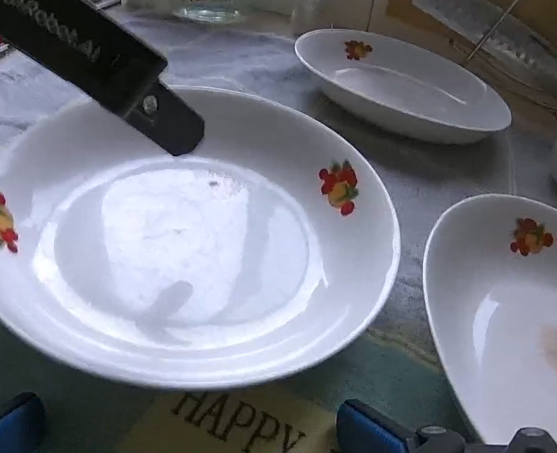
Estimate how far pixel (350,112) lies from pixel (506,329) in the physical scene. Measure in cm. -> 18.2 centimetres
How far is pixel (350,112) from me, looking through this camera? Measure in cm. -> 31.0 centimetres
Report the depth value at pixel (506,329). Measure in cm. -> 18.7 centimetres
